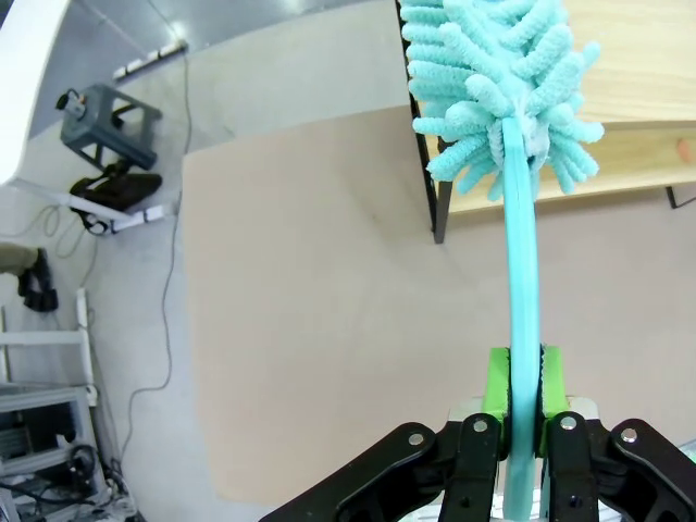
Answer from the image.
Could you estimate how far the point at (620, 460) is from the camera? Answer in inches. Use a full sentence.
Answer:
In camera coordinates, the point at (620, 460) has a depth of 3.2 inches.
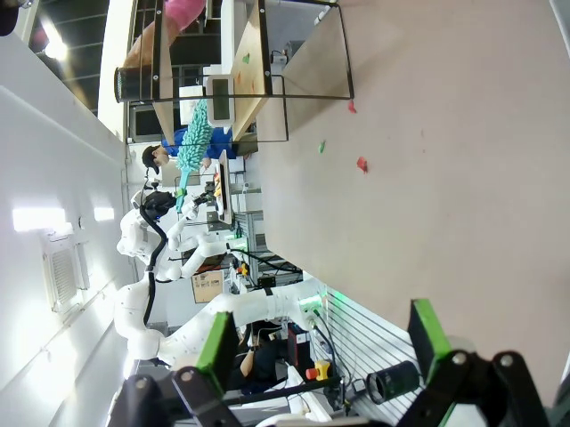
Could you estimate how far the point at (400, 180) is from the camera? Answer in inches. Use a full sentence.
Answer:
In camera coordinates, the point at (400, 180) has a depth of 17.5 inches.
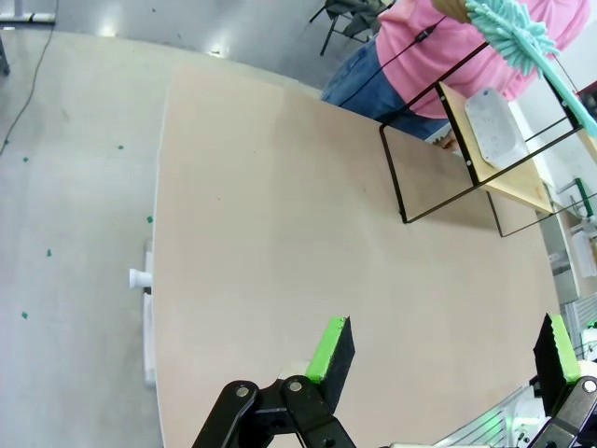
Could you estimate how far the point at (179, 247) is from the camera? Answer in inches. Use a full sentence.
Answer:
In camera coordinates, the point at (179, 247) has a depth of 14.9 inches.
